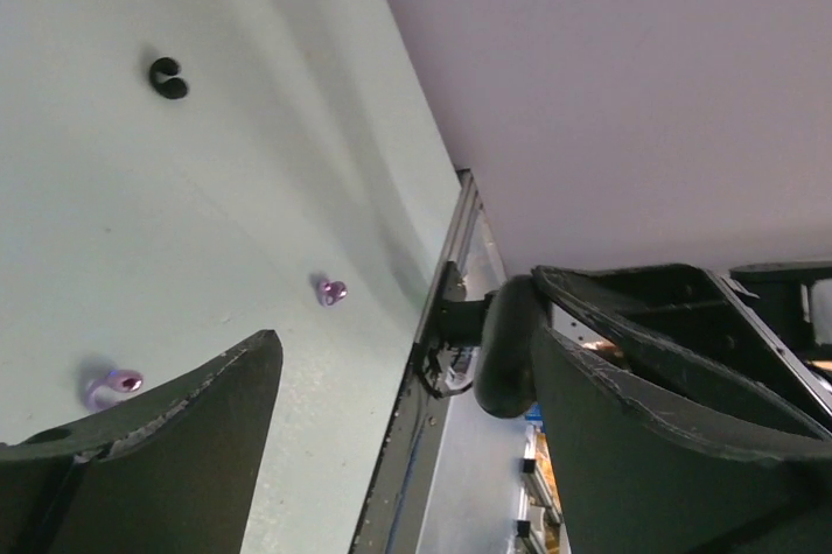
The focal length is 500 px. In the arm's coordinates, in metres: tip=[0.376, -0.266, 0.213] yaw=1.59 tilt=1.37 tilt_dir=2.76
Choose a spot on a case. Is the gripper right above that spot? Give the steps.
Case: at (504, 344)
Spot straight below the gripper: (34, 365)
Gap right in the image: about 0.050 m
Gap up in the image: about 0.002 m
Image right, in the arm's axes = (cos(yaw), sin(yaw)) = (cos(1.59), sin(1.59)) = (-0.019, 1.000)
Image up, in the arm's axes = (-sin(yaw), cos(yaw)) = (-1.000, -0.019)
Move = gap right * image right + gap up * image up = 0.050 * (-0.019, 1.000) + 0.002 * (-1.000, -0.019) = (-0.003, 0.050) m
Target = tip + move = (0.376, -0.266) + (-0.003, 0.050) = (0.373, -0.216) m
Distance to move = sqrt((-0.003)^2 + 0.050^2) = 0.050 m
Lined up (within 0.02 m)? 0.050 >= 0.02, so no
